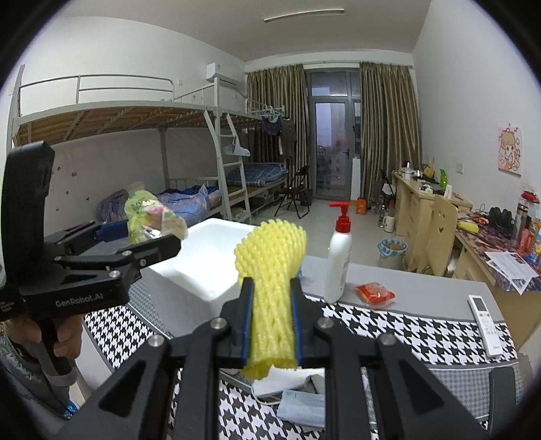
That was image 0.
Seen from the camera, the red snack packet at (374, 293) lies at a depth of 0.373 m.
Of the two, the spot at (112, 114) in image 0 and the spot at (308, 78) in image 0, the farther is the spot at (308, 78) in image 0.
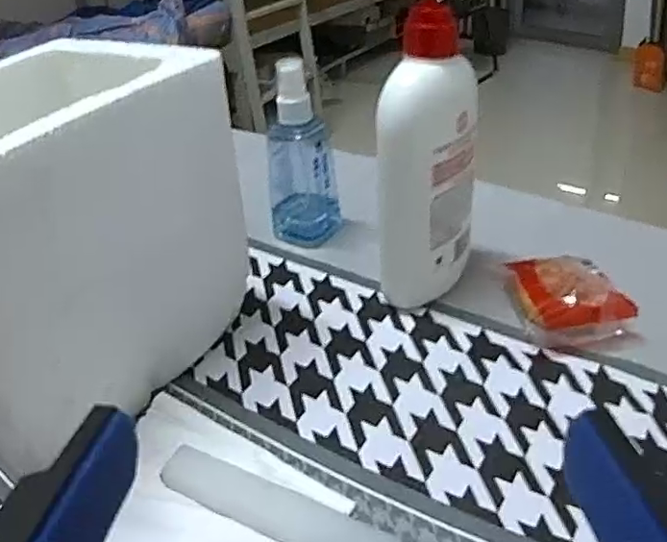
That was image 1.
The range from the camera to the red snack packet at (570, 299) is 0.312 m.
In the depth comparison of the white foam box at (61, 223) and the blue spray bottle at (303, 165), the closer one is the white foam box.
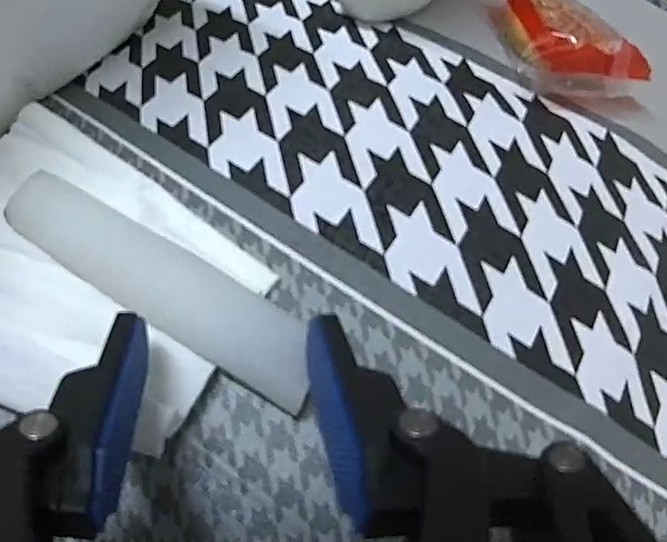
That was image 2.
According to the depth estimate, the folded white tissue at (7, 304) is 0.130 m from the camera.
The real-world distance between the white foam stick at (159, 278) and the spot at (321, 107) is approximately 0.094 m.
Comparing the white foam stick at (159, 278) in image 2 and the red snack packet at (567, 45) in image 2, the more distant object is the red snack packet.
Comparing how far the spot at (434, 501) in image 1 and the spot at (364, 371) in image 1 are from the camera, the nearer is the spot at (434, 501) in image 1.
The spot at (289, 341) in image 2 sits 0.134 m from the camera.
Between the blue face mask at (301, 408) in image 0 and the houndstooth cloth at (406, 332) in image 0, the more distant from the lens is the houndstooth cloth.
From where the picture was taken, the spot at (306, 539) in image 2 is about 0.118 m away.
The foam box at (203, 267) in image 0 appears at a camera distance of 0.378 m.
